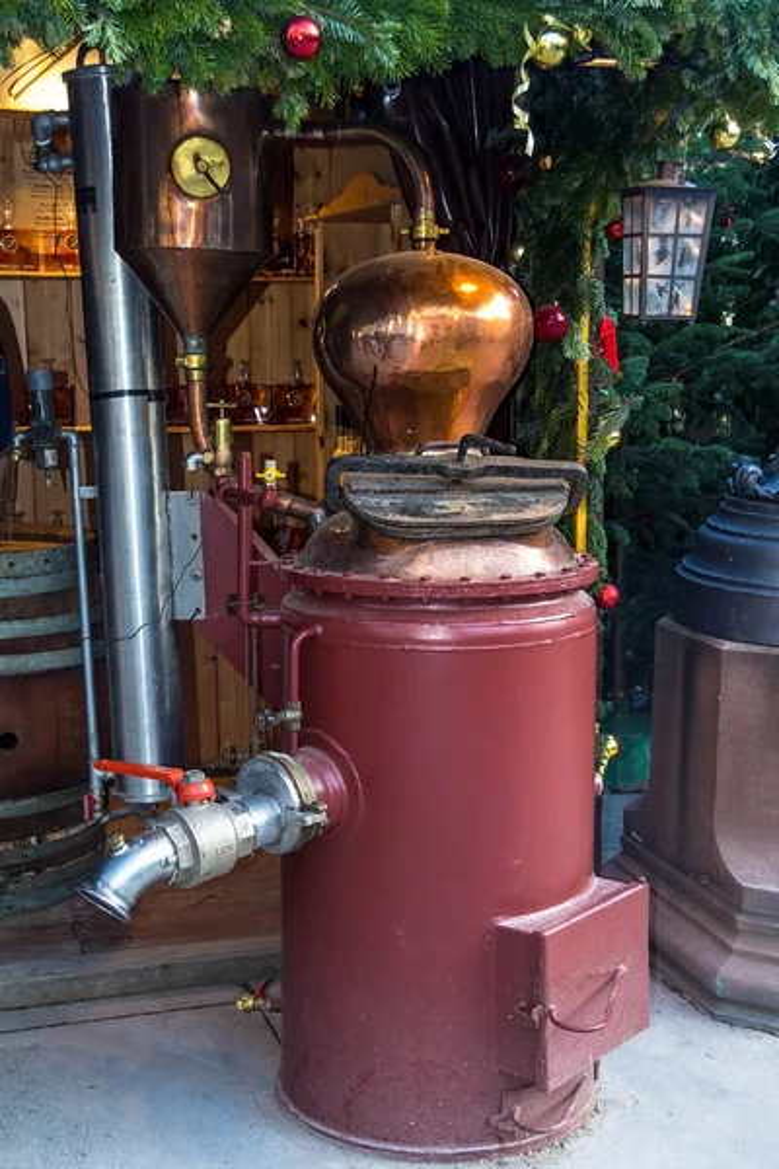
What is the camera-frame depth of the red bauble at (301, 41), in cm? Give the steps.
Edge pixels: (301, 15), (301, 61)
Actual span parallel to the image plane ~ 8.8 cm
Span in pixels = 61 - 15 = 46 px
Focal length ~ 1280 px
Depth = focal length * actual span / span in pixels = 1280 * 8.8 / 46 = 244.9 cm
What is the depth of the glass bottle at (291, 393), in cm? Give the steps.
Edge pixels: (295, 361), (295, 423)
Actual span parallel to the image plane ~ 25.8 cm
Span in pixels = 423 - 361 = 62 px
Depth = focal length * actual span / span in pixels = 1280 * 25.8 / 62 = 532.6 cm
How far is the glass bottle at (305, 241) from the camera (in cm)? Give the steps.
Edge pixels: (304, 214), (304, 276)
Actual span parallel to the image plane ~ 25.0 cm
Span in pixels = 276 - 214 = 62 px
Depth = focal length * actual span / span in pixels = 1280 * 25.0 / 62 = 516.1 cm
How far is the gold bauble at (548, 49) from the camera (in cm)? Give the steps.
Edge pixels: (549, 29), (549, 69)
Actual span parallel to the image plane ~ 8.2 cm
Span in pixels = 69 - 29 = 40 px
Depth = focal length * actual span / span in pixels = 1280 * 8.2 / 40 = 262.4 cm
